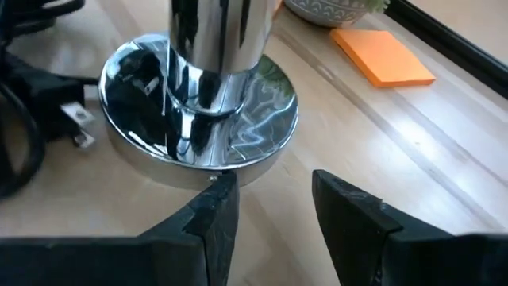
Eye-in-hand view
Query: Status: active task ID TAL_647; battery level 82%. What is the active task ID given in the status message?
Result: TAL_647
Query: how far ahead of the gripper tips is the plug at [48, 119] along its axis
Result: Approx. 0.7 cm
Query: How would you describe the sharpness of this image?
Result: Somewhat soft and blurry.
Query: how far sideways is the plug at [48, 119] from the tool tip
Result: Left 9.6 cm
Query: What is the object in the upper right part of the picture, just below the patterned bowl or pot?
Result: It is a flat, square orange item that resembles a pad of sticky notes.
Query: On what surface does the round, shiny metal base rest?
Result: The round, shiny metal base rests on a light wood-toned surface.
